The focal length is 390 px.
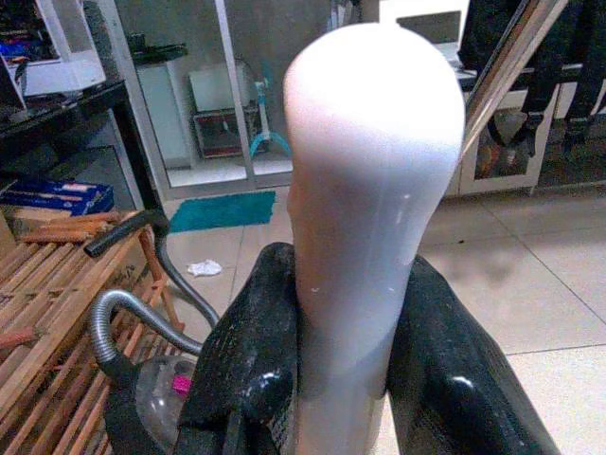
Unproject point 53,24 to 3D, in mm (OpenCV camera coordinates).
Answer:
(-680, -553, 1026)

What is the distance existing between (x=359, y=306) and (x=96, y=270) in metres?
0.788

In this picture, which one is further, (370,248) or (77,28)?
(77,28)

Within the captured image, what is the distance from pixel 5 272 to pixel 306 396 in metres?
0.910

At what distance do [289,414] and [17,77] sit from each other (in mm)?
1341

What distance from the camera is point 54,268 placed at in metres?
0.756

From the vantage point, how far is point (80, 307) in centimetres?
66.2

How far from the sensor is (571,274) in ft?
3.792

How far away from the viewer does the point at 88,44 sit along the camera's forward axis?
115.8 centimetres

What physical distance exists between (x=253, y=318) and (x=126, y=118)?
1557 mm

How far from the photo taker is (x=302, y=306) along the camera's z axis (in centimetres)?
6.8

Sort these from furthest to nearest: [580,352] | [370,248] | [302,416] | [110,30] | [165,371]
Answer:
[110,30] → [580,352] → [165,371] → [302,416] → [370,248]

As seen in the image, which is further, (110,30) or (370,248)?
(110,30)

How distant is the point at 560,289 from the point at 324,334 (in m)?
1.286

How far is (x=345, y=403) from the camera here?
0.077 m

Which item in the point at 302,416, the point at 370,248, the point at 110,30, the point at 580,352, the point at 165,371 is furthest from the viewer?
the point at 110,30

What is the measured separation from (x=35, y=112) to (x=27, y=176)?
19.8 centimetres

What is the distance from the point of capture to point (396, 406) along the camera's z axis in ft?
0.234

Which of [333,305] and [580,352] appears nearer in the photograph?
[333,305]

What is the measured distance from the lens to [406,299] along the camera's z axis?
2.72 inches

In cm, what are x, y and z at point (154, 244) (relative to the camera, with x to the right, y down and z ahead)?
(-41.0, 4.1, 104.2)

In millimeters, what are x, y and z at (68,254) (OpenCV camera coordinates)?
(-495, 53, 798)

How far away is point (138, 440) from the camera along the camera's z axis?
0.652 m
